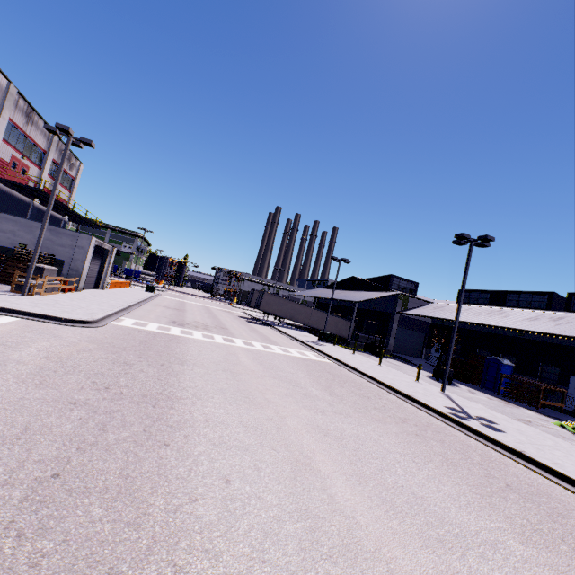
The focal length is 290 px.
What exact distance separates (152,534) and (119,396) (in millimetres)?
4448

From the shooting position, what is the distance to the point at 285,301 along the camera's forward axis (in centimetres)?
4044

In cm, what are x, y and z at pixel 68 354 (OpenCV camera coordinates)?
(-721, 221, 948)

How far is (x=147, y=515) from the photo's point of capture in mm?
3922

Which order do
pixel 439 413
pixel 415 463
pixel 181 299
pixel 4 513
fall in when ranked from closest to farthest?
pixel 4 513 < pixel 415 463 < pixel 439 413 < pixel 181 299

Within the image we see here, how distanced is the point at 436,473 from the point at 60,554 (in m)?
7.64

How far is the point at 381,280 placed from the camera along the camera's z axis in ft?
137

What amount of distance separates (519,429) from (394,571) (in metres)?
12.8

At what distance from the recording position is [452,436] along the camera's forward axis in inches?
412

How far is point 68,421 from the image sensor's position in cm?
567

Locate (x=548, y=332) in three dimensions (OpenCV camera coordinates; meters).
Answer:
(19.35, 3.36, 21.31)

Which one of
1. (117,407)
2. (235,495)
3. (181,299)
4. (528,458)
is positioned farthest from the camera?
(181,299)

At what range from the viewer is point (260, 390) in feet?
34.4

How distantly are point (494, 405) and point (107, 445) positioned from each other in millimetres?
21386

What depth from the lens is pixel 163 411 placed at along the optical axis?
7.08 meters

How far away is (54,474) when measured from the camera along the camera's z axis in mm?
4242

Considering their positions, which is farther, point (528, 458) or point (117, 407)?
point (528, 458)

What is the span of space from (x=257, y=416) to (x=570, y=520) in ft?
24.7

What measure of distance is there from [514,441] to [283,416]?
9.02 meters

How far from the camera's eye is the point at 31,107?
25594 millimetres

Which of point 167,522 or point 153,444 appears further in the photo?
point 153,444

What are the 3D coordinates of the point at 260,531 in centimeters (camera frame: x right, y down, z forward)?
(-38, 348, 410)

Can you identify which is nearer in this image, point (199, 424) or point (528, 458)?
point (199, 424)
